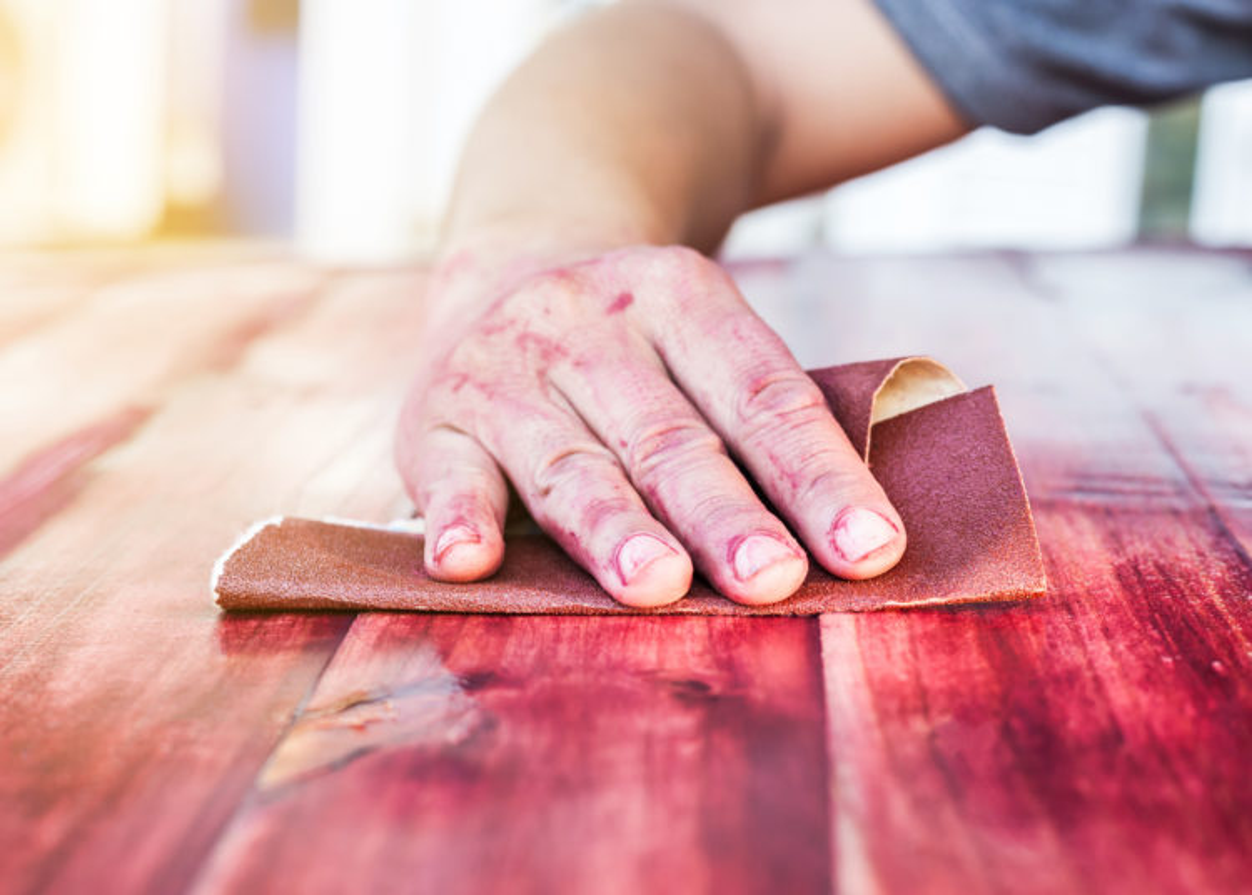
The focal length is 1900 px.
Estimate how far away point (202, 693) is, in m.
0.392
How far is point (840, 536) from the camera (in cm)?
43.5
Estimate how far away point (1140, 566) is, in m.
0.451
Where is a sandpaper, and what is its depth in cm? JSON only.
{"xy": [540, 578], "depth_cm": 44.6}
